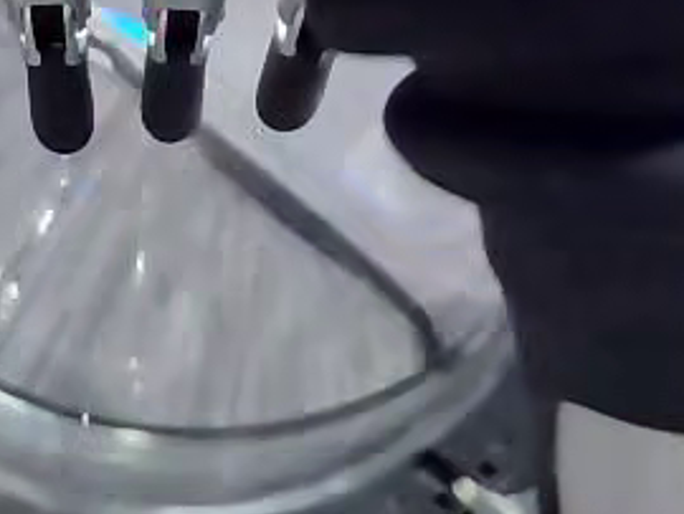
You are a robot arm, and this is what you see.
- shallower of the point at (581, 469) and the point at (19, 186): the point at (581, 469)
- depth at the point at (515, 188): 68 mm
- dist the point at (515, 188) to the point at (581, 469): 39 mm
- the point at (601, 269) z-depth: 70 mm
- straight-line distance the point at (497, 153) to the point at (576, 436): 37 mm
